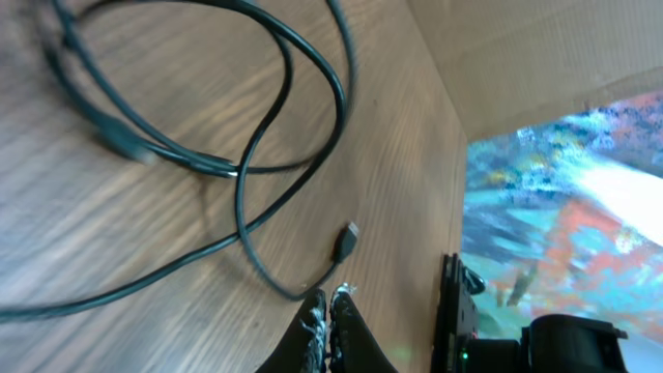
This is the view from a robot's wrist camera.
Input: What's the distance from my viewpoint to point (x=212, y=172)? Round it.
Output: Somewhere near 21cm.
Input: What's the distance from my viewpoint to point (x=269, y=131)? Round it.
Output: Somewhere near 26cm.
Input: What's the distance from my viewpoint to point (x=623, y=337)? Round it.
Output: Somewhere near 30cm.
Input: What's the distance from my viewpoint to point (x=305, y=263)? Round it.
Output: Somewhere near 26cm.
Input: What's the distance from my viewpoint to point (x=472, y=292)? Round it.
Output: Somewhere near 50cm.
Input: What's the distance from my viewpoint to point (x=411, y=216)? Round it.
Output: Somewhere near 44cm.
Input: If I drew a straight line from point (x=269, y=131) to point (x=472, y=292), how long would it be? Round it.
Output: I'd say 40cm.
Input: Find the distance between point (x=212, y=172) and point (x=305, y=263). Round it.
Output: I get 10cm.
